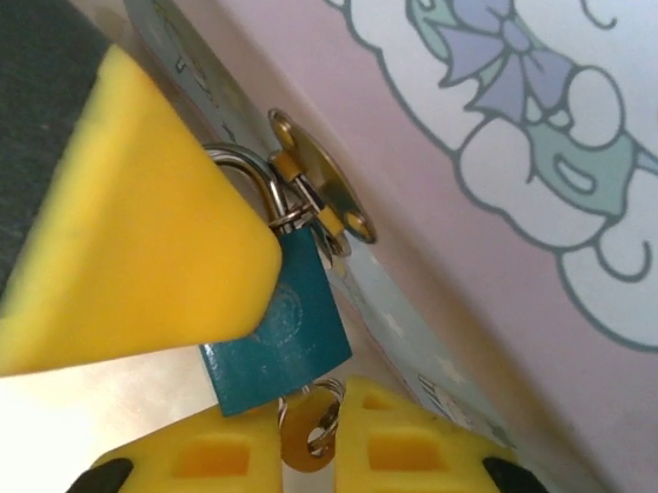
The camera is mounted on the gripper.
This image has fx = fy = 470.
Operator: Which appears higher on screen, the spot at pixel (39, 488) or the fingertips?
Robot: the fingertips
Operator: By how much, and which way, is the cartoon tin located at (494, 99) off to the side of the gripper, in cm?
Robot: 2.4 centimetres to the right
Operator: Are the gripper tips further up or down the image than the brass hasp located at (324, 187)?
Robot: down
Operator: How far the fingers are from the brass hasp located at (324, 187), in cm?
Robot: 4.8 centimetres
